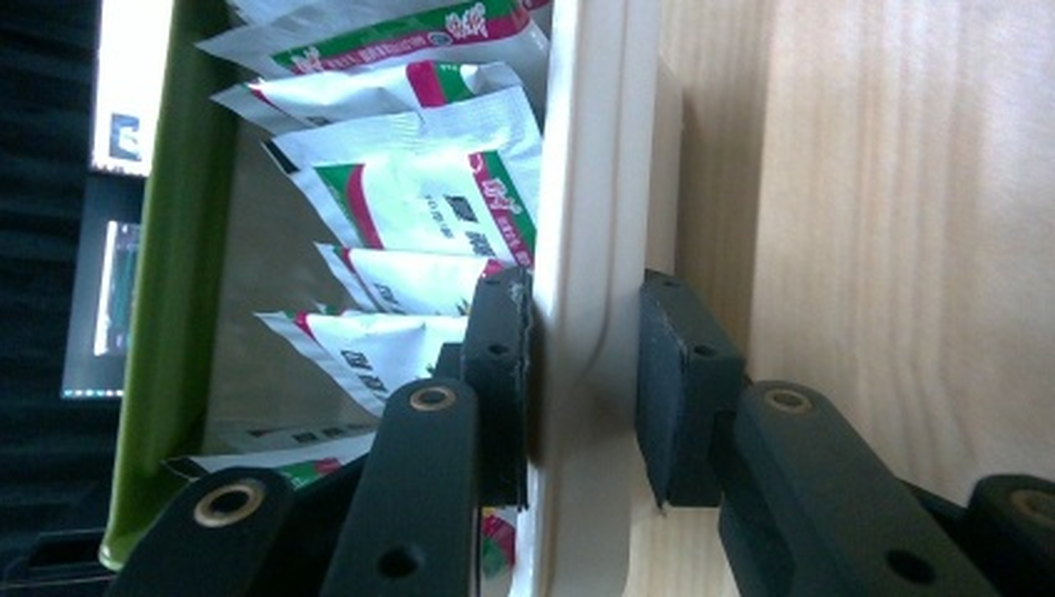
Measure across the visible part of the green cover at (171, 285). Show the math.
Actual span ~ 2.0 cm
Edge pixels: (137, 281), (216, 291)
Apparent span = sqrt((216 - 137)**2 + (291 - 281)**2) = 80 px
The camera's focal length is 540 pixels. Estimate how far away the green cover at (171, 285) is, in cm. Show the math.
Distance from the camera = focal length * actual span / apparent span = 540 * 2.0 / 80 = 13.5 cm
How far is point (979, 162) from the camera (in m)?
0.086
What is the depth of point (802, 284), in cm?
11.3
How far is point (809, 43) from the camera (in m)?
0.117
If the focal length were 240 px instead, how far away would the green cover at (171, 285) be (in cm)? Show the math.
Distance from the camera = focal length * actual span / apparent span = 240 * 2.0 / 80 = 6.0 cm
